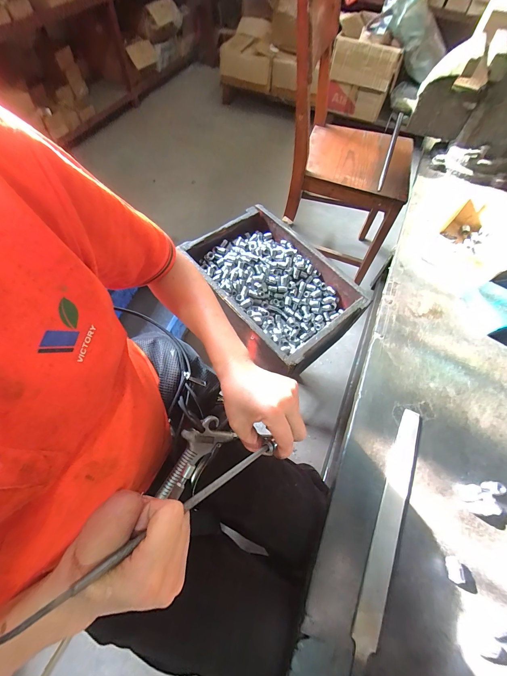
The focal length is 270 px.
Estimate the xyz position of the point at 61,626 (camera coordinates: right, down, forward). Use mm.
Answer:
(-132, 198, 188)

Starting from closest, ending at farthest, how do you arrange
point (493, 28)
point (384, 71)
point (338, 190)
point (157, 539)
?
1. point (157, 539)
2. point (493, 28)
3. point (338, 190)
4. point (384, 71)

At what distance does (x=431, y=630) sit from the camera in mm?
274

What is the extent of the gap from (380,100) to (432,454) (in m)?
2.239

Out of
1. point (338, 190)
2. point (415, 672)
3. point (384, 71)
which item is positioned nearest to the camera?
point (415, 672)

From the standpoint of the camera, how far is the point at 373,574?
0.290 m

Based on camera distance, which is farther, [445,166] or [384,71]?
[384,71]

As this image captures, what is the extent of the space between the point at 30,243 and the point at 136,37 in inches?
101.15

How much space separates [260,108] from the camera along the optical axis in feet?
7.021

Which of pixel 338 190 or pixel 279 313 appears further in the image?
pixel 338 190

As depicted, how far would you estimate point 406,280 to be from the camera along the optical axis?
1.633ft

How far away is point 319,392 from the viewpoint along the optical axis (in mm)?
989

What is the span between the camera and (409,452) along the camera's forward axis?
1.158 ft

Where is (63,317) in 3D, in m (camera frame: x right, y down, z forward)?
(-0.147, -0.016, 0.211)

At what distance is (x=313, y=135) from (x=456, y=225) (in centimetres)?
67.8

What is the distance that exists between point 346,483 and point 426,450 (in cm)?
11.8

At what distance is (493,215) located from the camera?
0.572 metres

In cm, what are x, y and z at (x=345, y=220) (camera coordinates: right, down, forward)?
(49.6, -63.1, 147.0)

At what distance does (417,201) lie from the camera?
24.54 inches

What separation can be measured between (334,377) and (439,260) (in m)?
0.597

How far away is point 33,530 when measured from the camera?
23.2 cm

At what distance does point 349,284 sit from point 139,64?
7.747 feet

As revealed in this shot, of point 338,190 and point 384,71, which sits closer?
point 338,190
